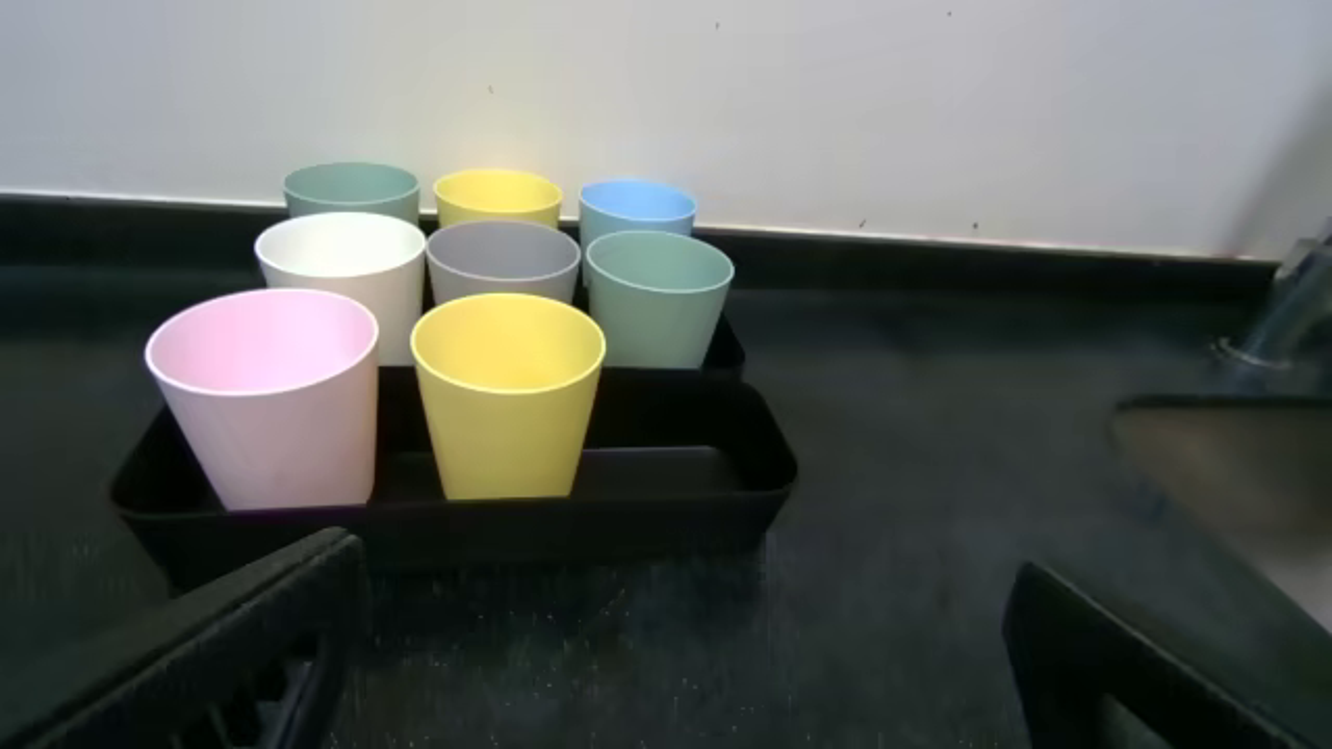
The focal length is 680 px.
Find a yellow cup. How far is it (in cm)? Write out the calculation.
Pixel: (506, 346)
Edges: (508, 294), (508, 496)
Span in pixels = 496 - 294 = 202 px
Physical span ≈ 8.3 cm
Depth = focal length * physical span / span in pixels = 680 * 8.3 / 202 = 27.9 cm
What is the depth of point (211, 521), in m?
0.23
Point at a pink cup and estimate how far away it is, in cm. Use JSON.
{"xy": [261, 356], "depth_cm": 26.7}
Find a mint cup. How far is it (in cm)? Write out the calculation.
Pixel: (677, 300)
Edges: (592, 299), (723, 299)
Span in pixels = 723 - 592 = 131 px
Physical span ≈ 6.4 cm
Depth = focal length * physical span / span in pixels = 680 * 6.4 / 131 = 33.2 cm
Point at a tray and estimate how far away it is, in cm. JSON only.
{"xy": [687, 469], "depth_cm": 34.2}
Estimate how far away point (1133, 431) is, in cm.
42.9
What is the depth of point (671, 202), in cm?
43.1
